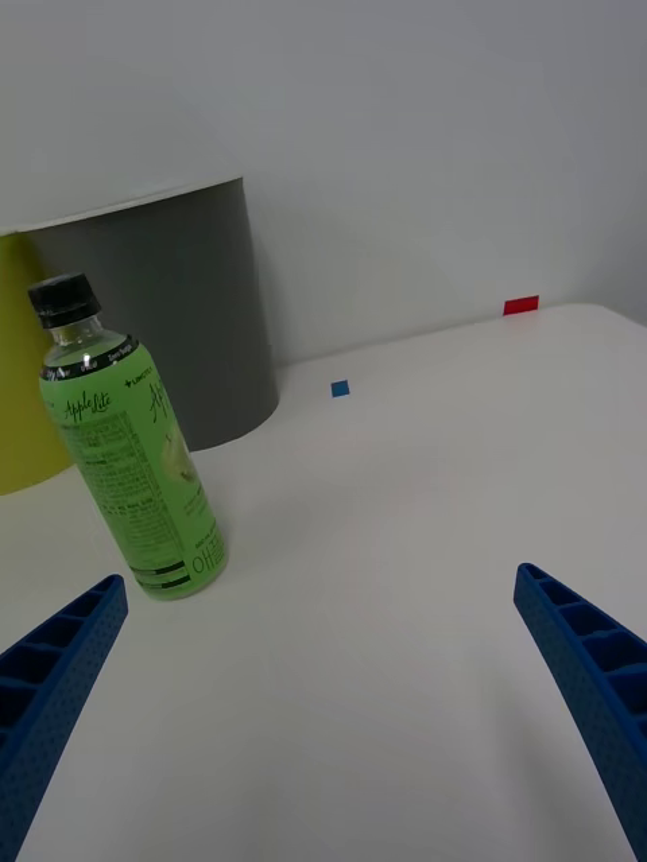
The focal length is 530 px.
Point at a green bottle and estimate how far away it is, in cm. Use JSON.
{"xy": [128, 458], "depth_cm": 29.4}
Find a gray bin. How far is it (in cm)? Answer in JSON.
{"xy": [177, 325], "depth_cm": 45.3}
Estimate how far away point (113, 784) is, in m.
0.25
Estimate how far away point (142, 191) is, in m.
0.57
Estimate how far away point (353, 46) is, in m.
0.52
